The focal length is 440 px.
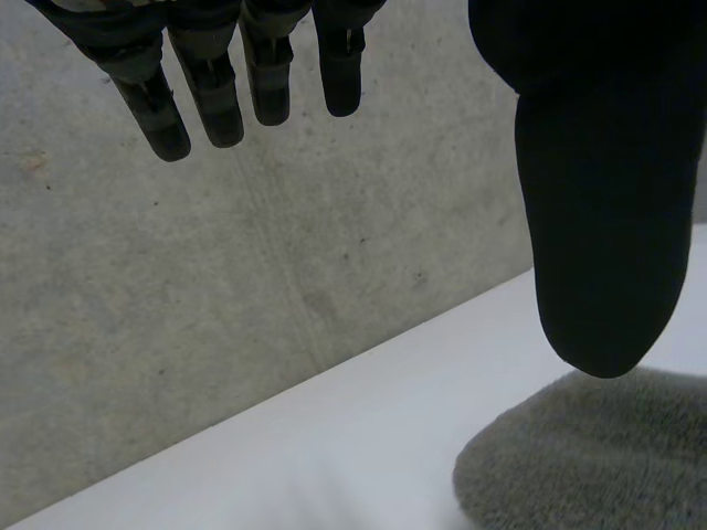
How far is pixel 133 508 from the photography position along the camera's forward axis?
48.3cm

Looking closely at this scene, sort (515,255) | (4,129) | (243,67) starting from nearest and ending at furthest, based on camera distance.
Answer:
(4,129) < (243,67) < (515,255)

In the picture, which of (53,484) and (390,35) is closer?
(53,484)

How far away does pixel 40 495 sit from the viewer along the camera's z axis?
1.763ft

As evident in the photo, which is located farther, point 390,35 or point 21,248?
point 390,35

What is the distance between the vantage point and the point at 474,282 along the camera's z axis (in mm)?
778

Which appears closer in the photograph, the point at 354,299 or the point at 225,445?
the point at 225,445

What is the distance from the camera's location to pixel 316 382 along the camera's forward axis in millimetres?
640

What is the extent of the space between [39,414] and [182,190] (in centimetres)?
33.6

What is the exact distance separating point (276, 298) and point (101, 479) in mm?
327

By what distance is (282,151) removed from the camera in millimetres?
651

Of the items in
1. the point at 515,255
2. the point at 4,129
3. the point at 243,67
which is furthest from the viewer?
the point at 515,255

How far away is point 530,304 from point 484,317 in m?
0.079

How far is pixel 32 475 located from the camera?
535 millimetres

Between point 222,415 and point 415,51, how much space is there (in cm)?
66.1

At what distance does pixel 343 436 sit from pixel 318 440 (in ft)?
0.101

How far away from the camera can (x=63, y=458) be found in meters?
0.546

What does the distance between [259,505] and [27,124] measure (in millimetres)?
529

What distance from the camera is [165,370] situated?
590mm

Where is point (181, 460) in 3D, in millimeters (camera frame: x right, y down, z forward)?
(-219, 244, 546)

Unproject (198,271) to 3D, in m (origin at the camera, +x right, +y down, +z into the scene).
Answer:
(-0.219, 0.003, 0.607)

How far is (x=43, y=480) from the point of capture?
53.9 cm

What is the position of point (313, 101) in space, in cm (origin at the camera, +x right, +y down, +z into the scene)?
(-6.4, -26.0, 67.0)
